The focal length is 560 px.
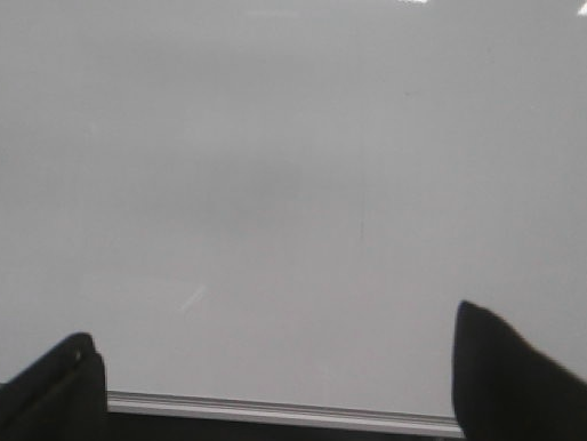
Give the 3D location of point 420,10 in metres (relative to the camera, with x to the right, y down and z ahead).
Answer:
(0.076, -0.126, 0.343)

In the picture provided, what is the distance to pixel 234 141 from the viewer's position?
14.53 inches

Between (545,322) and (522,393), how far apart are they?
37.8cm

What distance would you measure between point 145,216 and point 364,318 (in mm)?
177

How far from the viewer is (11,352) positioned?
1.403 feet

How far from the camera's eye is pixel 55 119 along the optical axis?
36.1 centimetres

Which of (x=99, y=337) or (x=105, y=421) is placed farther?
(x=99, y=337)

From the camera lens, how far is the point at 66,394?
0.311 feet

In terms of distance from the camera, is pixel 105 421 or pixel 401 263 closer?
pixel 105 421

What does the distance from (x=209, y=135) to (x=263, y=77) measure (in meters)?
0.05

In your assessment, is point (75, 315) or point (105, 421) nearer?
point (105, 421)

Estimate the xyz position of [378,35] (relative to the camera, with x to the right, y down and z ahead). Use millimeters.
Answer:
(52, -113, 347)

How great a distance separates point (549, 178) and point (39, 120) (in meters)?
0.34

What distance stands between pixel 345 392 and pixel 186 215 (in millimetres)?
192

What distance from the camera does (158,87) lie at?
0.35m

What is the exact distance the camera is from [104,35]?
1.126 feet

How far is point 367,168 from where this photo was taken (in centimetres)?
37.9

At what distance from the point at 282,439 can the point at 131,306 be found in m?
0.83

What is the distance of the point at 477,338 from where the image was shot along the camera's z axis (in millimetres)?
106

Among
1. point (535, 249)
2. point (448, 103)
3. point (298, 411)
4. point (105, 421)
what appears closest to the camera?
point (105, 421)

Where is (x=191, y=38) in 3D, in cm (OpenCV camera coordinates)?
(-6.3, -11.2, 34.5)

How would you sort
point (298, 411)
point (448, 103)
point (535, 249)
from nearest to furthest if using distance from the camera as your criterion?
point (448, 103) < point (535, 249) < point (298, 411)

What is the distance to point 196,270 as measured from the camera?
0.40 m
